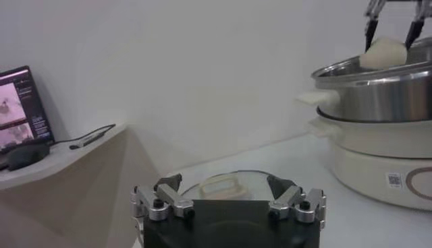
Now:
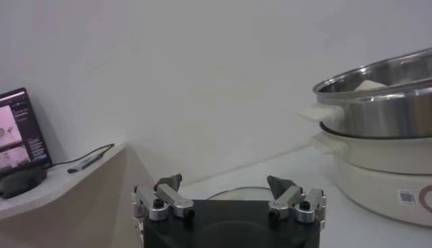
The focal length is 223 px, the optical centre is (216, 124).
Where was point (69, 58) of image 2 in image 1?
[71, 38]
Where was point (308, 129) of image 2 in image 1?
[304, 114]
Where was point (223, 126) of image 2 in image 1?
[223, 111]
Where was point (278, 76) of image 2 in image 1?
[280, 63]
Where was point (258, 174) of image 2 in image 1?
[255, 159]
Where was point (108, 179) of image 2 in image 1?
[109, 159]
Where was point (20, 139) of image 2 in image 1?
[24, 117]
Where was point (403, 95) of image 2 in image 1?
[399, 79]
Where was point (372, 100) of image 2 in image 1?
[368, 83]
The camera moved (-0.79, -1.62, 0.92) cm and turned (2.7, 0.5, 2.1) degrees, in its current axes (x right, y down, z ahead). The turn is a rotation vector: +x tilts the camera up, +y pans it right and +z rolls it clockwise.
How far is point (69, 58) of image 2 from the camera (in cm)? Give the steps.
Match in image 1: (71, 38)
Lens distortion: small
Corrected for the turn = (71, 38) rotated by (-2.7, -0.5, -2.1) degrees = (68, 55)
Parallax in y = 55 − 58 = -3 px, too small to triangulate
Estimated depth ≈ 66.1 cm
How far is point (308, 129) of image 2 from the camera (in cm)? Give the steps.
Match in image 1: (304, 114)
Lens distortion: small
Corrected for the turn = (304, 114) rotated by (-2.7, -0.5, -2.1) degrees = (301, 121)
Parallax in y = 121 − 129 = -8 px, too small to triangulate
Estimated depth ≈ 73.3 cm
